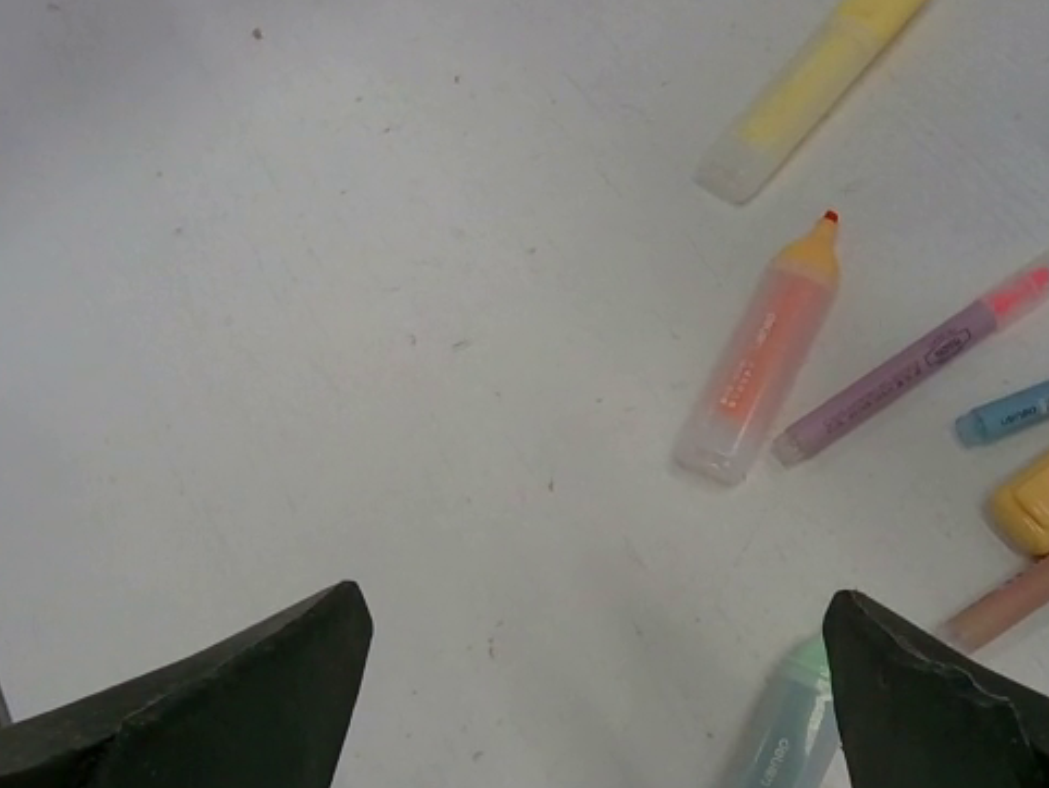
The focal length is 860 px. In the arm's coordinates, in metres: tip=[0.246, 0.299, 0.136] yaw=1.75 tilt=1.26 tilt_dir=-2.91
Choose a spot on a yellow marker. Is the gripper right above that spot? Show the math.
Yellow marker: pixel (869, 18)
Where the gripper would land: (671, 709)
Gap right in the picture ≈ 0.077 m
Gap up in the picture ≈ 0.240 m
Picture right, in the arm's axes = (cos(yaw), sin(yaw)) = (cos(1.75), sin(1.75)) = (-0.178, 0.984)
Picture up, in the arm's axes = (-sin(yaw), cos(yaw)) = (-0.984, -0.178)
Move = gap right × picture right + gap up × picture up = 0.077 × (-0.178, 0.984) + 0.240 × (-0.984, -0.178) = (-0.250, 0.033) m
Target = tip + move = (0.246, 0.299) + (-0.250, 0.033) = (-0.004, 0.332) m
Distance to move = √((-0.250)² + 0.033²) = 0.252 m
Lined up (within 0.02 m)? 0.252 ≥ 0.02, so no
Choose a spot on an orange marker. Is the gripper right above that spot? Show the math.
Orange marker: pixel (727, 427)
Where the gripper would land: (671, 709)
Gap right in the picture ≈ 0.021 m
Gap up in the picture ≈ 0.086 m
Picture right, in the arm's axes = (cos(yaw), sin(yaw)) = (cos(1.75), sin(1.75)) = (-0.178, 0.984)
Picture up, in the arm's axes = (-sin(yaw), cos(yaw)) = (-0.984, -0.178)
Move = gap right × picture right + gap up × picture up = 0.021 × (-0.178, 0.984) + 0.086 × (-0.984, -0.178) = (-0.088, 0.005) m
Target = tip + move = (0.246, 0.299) + (-0.088, 0.005) = (0.158, 0.304) m
Distance to move = √((-0.088)² + 0.005²) = 0.088 m
Lined up (within 0.02 m)? 0.088 ≥ 0.02, so no
